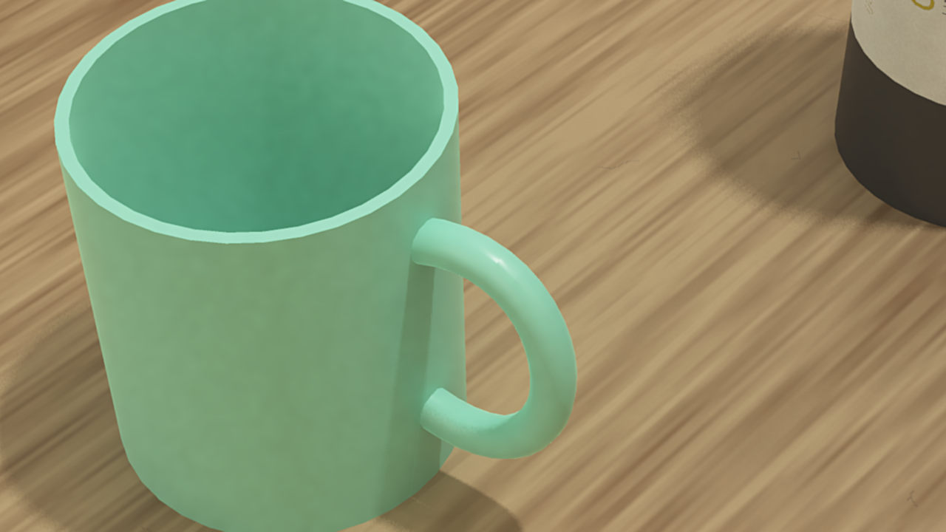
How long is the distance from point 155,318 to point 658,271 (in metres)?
0.154

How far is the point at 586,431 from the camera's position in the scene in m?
0.465

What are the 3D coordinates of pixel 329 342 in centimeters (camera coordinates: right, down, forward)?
(-3.0, 1.6, 40.1)

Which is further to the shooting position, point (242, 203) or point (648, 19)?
point (648, 19)

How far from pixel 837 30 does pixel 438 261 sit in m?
0.223

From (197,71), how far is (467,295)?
0.097m

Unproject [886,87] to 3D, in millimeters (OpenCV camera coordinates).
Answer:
(107, -46, 499)

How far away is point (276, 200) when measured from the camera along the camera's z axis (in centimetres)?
48.0

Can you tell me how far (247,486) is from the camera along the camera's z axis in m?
0.431

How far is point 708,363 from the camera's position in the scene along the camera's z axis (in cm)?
48.0

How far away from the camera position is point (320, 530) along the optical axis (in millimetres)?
443

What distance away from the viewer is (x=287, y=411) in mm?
413

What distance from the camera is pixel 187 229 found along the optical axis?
0.380m

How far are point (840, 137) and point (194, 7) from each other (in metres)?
0.192

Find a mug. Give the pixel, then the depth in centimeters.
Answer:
(305, 318), 39.4 centimeters

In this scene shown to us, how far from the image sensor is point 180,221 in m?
0.471

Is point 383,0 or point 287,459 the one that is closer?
point 287,459

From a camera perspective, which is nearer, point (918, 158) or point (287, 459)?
point (287, 459)
